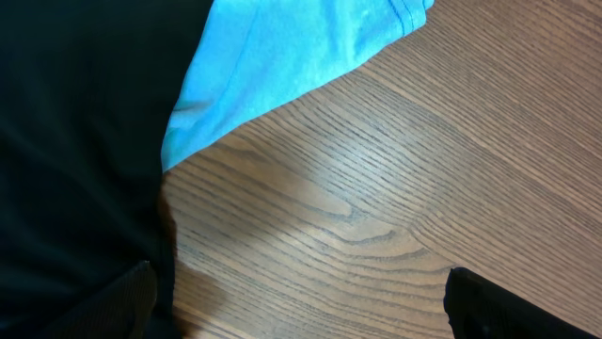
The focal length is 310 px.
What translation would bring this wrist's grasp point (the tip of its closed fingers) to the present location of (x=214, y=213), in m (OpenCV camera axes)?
(-0.061, -0.003, 0.120)

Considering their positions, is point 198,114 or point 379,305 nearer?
point 198,114

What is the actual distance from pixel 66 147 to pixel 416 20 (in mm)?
233

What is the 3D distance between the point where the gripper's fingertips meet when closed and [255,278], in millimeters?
141

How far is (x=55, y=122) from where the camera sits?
0.578 ft

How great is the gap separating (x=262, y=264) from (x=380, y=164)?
4.46 inches

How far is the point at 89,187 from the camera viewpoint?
7.06 inches

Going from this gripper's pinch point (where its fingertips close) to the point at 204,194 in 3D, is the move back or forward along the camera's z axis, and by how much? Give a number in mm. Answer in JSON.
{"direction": "forward", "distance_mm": 117}

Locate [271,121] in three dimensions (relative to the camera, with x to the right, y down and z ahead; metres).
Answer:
(-0.021, -0.034, 0.212)

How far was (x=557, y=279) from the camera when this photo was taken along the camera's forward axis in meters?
0.26

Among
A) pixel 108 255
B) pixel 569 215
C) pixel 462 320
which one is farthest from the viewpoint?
pixel 569 215

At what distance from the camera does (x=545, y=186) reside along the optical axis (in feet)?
0.80

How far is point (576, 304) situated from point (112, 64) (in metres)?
0.41

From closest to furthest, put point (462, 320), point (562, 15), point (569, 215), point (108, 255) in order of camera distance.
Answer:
point (462, 320) → point (108, 255) → point (562, 15) → point (569, 215)

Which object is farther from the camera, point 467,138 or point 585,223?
point 585,223

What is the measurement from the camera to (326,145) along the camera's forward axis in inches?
8.63

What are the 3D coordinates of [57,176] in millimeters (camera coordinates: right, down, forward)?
(-145, 4, 179)

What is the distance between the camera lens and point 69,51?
18.0cm

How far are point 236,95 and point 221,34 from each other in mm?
39

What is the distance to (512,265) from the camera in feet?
0.82

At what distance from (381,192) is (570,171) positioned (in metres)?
0.16

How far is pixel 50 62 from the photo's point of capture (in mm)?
178

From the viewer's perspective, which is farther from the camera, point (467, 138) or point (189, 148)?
point (467, 138)

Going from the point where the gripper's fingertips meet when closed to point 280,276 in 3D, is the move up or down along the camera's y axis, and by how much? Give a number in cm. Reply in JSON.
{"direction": "down", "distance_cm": 4.5}

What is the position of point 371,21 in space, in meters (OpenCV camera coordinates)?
(0.046, -0.100, 0.205)

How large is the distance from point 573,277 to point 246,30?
1.083 feet

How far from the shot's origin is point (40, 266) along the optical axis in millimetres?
173
